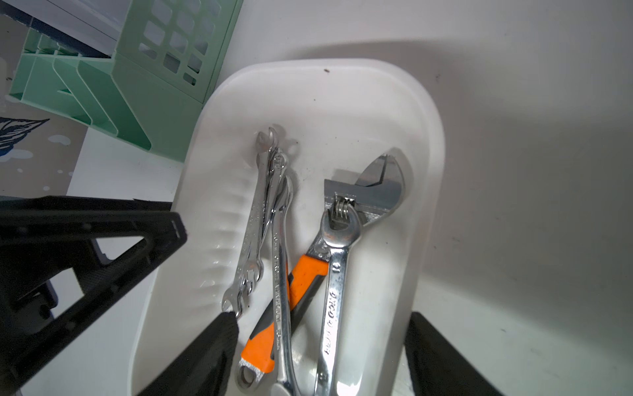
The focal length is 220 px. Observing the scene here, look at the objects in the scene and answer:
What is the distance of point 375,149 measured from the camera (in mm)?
158

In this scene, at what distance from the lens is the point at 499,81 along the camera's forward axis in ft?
0.46

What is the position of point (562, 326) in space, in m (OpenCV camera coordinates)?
(0.125, 0.061, 0.112)

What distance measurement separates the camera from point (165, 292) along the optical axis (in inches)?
6.53

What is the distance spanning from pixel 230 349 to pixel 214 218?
0.12 meters

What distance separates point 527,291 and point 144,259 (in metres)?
0.19

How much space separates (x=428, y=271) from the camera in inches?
5.50

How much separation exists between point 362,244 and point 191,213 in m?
0.13

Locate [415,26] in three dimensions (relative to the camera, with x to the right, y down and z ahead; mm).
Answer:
(76, -120, 167)

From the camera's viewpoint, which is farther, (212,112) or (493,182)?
(212,112)

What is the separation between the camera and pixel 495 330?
0.12 meters

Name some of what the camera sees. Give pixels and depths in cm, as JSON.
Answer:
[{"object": "orange-handled adjustable wrench", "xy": [363, 192], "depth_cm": 14.8}]

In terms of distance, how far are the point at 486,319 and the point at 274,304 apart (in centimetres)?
13.1

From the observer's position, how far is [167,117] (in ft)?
0.75

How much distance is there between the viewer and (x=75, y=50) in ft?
0.72

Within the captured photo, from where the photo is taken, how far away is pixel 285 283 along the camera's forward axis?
0.534 feet

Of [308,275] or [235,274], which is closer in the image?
[308,275]
